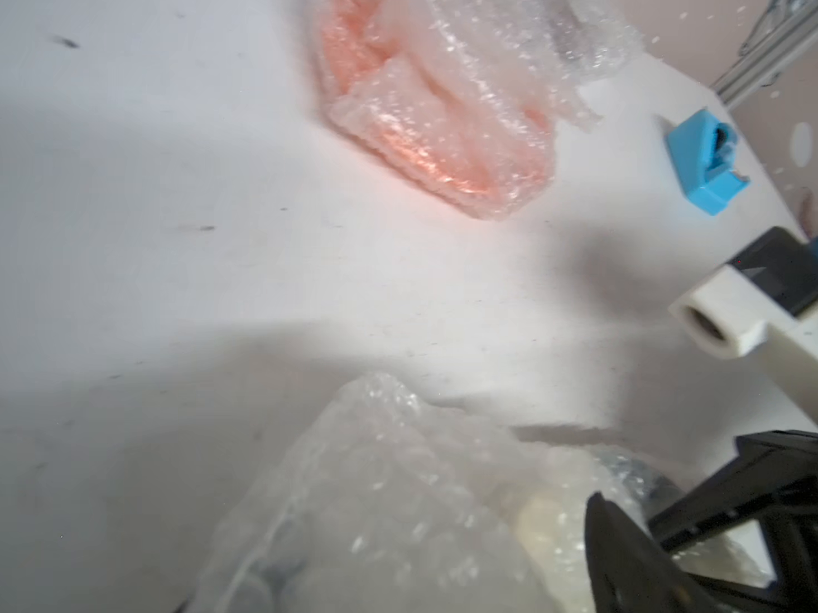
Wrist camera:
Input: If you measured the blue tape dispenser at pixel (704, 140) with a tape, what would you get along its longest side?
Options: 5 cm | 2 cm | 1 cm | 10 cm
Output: 10 cm
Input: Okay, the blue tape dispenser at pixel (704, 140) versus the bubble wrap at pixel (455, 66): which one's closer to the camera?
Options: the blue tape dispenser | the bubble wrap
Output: the bubble wrap
